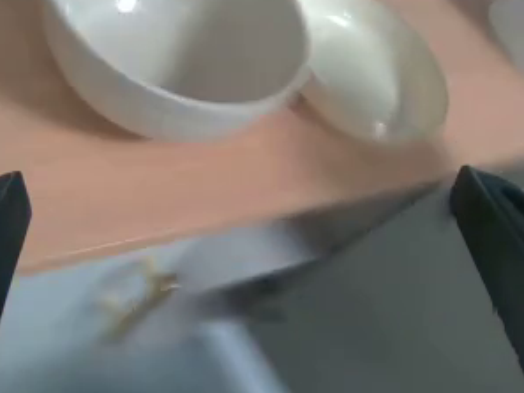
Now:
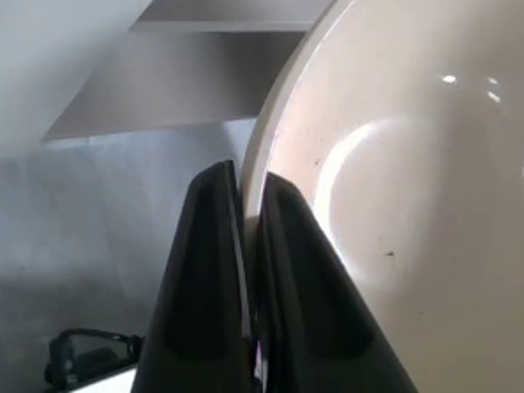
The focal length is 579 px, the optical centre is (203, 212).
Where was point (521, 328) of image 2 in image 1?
out of view
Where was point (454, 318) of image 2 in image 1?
out of view
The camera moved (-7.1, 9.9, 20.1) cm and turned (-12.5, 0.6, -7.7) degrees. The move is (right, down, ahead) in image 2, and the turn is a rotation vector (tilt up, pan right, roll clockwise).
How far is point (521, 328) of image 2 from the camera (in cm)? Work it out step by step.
In image 1: out of view, so can't triangulate
Depth: about 18.1 cm
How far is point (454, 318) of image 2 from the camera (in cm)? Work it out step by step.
In image 1: out of view, so can't triangulate
Depth: about 18.4 cm
